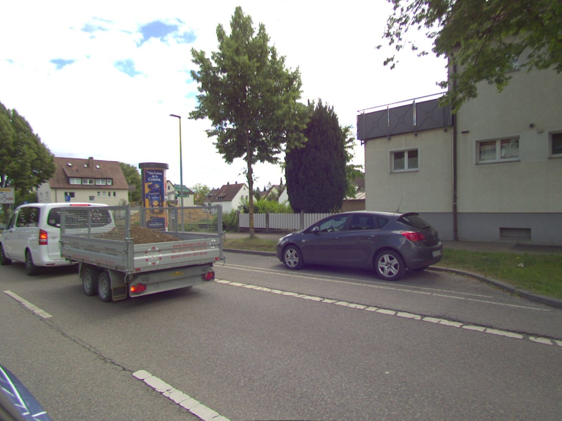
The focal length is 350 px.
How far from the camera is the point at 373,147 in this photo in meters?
14.5

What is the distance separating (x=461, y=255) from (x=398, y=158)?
6765 millimetres

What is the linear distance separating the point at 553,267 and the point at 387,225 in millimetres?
3571

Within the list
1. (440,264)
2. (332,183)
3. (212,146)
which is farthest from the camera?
(332,183)

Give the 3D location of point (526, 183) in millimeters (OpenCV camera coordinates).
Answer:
(7818, -837, 10960)

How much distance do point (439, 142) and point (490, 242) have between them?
3.85 meters

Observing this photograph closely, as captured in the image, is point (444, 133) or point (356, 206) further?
point (356, 206)

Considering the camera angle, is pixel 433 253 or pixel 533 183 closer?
pixel 433 253

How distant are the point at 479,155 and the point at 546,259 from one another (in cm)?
536

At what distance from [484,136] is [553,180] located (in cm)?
242

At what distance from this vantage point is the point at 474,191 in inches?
472

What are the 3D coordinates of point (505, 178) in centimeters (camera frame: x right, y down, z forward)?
(738, -104, 1137)

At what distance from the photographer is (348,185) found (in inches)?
686

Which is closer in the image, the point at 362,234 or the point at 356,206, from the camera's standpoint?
the point at 362,234

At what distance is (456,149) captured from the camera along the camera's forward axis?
12.2 m

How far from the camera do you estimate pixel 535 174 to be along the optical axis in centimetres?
1080

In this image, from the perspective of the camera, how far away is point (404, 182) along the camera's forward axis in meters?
13.6

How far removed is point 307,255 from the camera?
8746 millimetres

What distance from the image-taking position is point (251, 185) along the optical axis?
1463 centimetres

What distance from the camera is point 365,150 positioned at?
14.7m

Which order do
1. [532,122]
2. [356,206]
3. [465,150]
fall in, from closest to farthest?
[532,122] < [465,150] < [356,206]

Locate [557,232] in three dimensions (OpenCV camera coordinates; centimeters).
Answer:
(845, 66, 1052)

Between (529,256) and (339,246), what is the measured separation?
4478 millimetres
